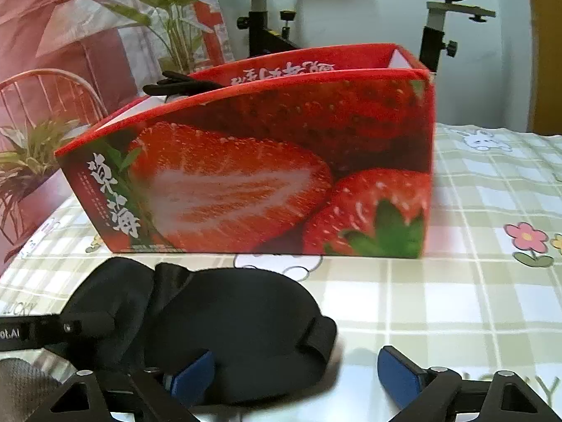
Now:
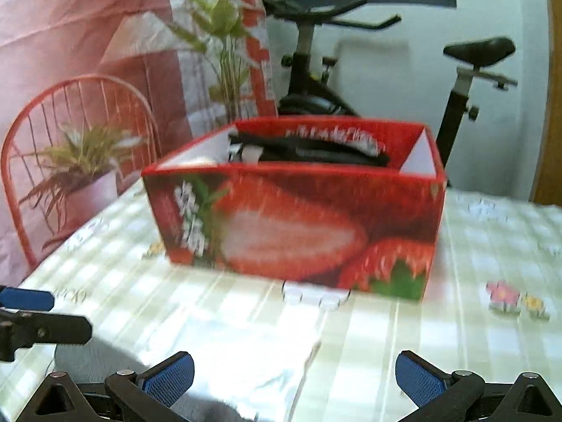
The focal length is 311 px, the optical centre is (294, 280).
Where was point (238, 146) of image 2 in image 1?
[165, 99]
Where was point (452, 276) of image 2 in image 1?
[458, 219]
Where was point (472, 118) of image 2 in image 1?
[451, 53]
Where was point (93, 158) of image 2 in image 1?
[41, 157]
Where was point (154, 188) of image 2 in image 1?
[69, 169]
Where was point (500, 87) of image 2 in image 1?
[477, 19]
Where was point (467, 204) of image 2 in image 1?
[460, 136]
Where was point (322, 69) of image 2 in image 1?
[281, 25]
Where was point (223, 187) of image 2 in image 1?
[135, 147]
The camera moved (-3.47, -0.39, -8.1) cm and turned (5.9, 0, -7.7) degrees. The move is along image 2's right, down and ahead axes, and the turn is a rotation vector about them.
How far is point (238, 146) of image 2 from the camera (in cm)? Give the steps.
In image 1: (165, 99)
Lens distortion: too large to triangulate
Estimated depth ≈ 34.0 cm
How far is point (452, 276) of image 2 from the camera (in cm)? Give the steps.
In image 1: (458, 219)
Lens distortion: too large to triangulate
Estimated depth ≈ 31.2 cm
